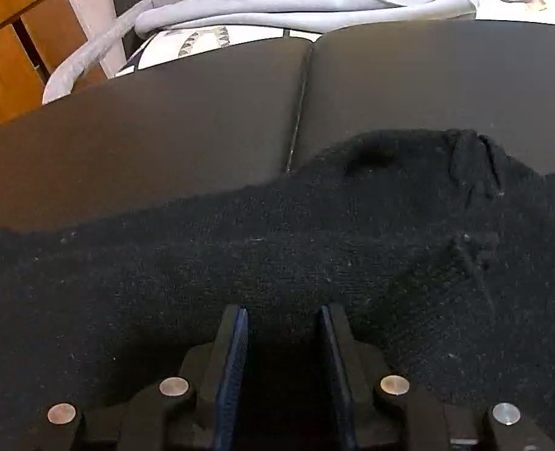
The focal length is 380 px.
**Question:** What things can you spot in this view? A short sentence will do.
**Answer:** I can see black fabric, a dark padded surface with a seam, a grey tube-like object, a patch of orange-brown wood and two dark gripper fingers.

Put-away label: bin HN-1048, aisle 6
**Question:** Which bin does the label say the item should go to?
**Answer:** Bin HN-1048

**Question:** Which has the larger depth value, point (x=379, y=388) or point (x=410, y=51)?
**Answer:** point (x=410, y=51)

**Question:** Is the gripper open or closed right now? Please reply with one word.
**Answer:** Open

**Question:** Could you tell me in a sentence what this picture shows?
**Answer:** A dark two-fingered gripper is held over black fabric that lies against a dark, smooth surface with a seam, with some grey and white items behind it.

